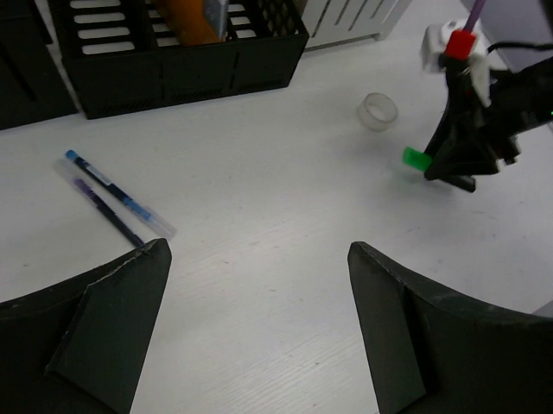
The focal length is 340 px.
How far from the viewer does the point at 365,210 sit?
421mm

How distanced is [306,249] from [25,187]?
298mm

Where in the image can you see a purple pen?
(108,211)

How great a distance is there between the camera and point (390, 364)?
3.88 inches

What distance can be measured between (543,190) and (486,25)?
355 mm

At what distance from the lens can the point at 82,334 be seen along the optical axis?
84 millimetres

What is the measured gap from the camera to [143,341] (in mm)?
122

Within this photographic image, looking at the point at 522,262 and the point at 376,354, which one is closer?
the point at 376,354

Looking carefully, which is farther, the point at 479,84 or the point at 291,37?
the point at 291,37

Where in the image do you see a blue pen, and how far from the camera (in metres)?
[113, 189], 0.348 metres

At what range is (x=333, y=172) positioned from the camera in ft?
1.40

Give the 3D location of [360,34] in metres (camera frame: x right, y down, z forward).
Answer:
(0.132, -0.256, 0.490)

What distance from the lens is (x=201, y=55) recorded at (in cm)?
34.4

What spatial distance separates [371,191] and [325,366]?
0.22 meters

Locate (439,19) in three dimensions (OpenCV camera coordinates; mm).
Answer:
(295, -333, 584)

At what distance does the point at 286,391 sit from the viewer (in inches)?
13.05

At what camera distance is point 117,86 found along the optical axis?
340 millimetres

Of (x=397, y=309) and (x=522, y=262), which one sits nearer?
(x=397, y=309)

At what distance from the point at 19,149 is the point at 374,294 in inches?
15.19
